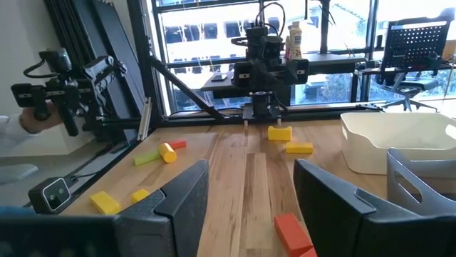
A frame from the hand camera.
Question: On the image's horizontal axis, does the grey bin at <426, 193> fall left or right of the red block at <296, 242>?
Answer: Right

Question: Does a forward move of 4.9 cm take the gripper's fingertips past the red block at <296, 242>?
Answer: Nope

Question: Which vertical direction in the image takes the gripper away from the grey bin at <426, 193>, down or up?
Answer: Up

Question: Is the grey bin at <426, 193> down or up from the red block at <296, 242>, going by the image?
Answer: Up

